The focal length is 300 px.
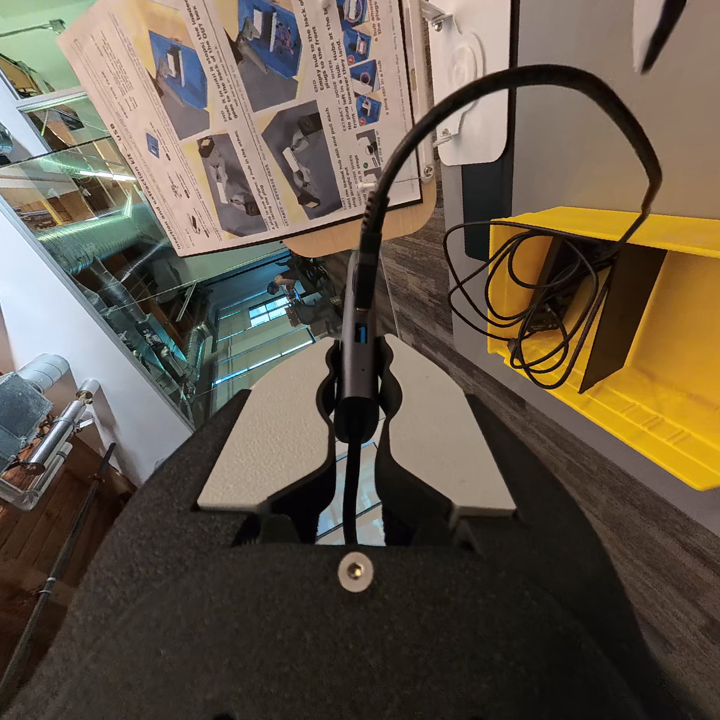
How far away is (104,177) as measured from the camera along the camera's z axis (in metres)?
3.88

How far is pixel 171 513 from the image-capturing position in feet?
0.20

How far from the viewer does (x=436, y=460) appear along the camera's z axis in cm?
7.3

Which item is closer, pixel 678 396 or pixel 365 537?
pixel 678 396

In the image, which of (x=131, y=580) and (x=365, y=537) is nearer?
(x=131, y=580)

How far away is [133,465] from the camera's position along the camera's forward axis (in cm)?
295.9

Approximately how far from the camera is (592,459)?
1534 mm

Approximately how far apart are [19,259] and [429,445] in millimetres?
3051

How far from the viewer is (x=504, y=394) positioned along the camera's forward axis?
2.00 m

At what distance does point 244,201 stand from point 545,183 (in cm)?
41.7

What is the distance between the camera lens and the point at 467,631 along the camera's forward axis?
0.142 feet

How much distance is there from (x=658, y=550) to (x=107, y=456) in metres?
3.75

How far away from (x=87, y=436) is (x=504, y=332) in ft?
11.51

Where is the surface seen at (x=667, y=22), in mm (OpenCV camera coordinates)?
(145, -159, 142)

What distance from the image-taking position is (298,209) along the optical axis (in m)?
0.43

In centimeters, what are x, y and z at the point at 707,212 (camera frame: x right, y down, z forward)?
(31.9, -13.5, 27.8)

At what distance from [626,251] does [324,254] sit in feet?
1.20

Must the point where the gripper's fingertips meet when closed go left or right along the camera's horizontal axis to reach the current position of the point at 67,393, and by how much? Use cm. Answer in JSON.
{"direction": "left", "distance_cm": 238.2}

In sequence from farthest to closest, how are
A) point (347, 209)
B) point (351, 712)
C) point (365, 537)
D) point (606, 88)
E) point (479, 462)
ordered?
1. point (365, 537)
2. point (347, 209)
3. point (606, 88)
4. point (479, 462)
5. point (351, 712)

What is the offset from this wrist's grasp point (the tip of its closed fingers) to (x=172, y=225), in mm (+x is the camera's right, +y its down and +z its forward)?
(-310, -215, 358)

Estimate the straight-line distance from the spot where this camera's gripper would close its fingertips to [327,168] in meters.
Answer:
0.36

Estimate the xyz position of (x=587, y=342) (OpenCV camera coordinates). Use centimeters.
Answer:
(33.0, -2.5, 43.9)

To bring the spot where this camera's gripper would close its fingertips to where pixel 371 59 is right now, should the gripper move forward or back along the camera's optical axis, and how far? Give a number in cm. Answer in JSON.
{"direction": "forward", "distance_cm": 20.1}

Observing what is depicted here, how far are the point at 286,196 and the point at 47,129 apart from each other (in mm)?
4352

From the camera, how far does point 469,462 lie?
72 mm

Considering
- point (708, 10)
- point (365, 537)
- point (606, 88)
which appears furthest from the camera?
point (365, 537)

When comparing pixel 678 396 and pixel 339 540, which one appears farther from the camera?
pixel 339 540
